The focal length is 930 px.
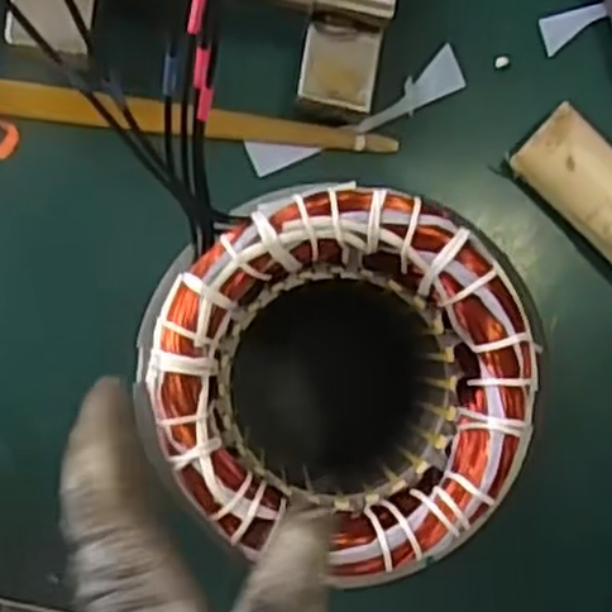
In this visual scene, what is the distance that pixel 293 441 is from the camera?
1.524ft

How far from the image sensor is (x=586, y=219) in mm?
477

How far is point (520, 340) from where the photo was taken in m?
0.32

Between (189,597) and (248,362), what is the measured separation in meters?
0.19

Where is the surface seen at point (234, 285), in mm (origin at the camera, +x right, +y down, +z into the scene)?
(-24, -7, 320)

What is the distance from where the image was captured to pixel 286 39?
1.611 feet

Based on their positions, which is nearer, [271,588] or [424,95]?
[271,588]

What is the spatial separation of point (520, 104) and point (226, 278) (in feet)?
0.83

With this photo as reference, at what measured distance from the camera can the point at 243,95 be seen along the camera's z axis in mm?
503

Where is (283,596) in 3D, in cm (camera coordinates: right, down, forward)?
(-0.6, 8.4, 26.4)

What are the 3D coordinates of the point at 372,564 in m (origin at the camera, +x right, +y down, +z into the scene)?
(0.023, 0.089, 0.313)

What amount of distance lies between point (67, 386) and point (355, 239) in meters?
0.24

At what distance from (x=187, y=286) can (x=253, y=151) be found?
19.0 cm

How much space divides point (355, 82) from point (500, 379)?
203 millimetres

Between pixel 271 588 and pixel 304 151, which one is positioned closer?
pixel 271 588

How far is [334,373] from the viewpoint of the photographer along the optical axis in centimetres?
46.9

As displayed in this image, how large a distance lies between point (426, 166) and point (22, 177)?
21.0 cm

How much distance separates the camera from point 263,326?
0.47m

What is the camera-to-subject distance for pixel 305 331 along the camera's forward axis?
469 mm

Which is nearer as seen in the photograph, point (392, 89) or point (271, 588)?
point (271, 588)

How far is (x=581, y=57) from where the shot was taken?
504mm
